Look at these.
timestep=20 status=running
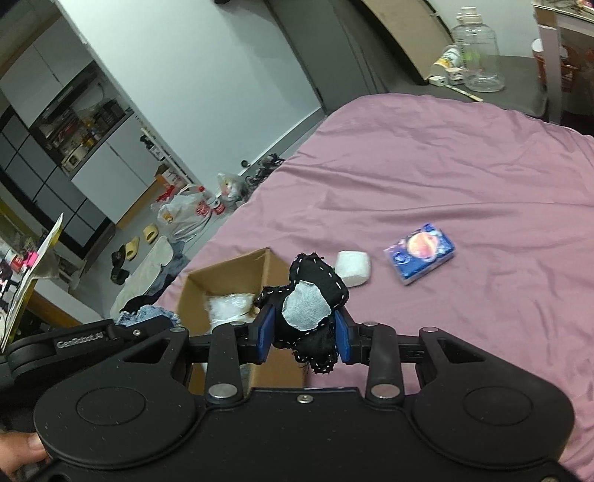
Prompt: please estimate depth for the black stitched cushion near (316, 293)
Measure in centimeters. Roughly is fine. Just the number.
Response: 13

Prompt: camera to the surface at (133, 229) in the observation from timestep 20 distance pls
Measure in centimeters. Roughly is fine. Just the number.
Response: 206

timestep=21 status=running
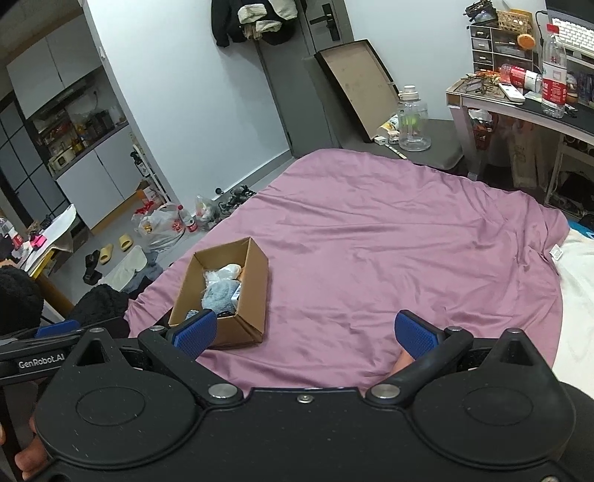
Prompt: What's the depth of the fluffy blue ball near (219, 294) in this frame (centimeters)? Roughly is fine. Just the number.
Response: 50

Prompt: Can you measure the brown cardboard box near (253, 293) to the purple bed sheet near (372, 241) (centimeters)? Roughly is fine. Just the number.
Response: 27

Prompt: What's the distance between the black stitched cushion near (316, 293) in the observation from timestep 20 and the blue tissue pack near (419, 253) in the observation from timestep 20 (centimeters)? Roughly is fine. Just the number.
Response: 21

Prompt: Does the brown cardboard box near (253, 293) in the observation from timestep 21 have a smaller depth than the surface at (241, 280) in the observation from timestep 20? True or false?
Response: False.

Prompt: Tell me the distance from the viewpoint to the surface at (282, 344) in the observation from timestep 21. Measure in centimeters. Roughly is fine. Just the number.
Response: 46

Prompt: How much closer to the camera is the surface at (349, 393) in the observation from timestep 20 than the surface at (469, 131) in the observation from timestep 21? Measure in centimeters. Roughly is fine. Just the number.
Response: 60

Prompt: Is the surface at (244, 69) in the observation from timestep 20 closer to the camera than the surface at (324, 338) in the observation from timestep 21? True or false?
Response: False.

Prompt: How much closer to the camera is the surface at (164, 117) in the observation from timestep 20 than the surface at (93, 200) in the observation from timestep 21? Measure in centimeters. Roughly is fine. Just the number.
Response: 93

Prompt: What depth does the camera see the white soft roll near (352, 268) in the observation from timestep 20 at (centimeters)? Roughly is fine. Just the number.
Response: 34

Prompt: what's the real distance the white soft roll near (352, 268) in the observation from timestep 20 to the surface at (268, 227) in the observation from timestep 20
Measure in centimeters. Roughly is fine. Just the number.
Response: 21

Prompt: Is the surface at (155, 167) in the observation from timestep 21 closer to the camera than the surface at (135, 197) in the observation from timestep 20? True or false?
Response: True.

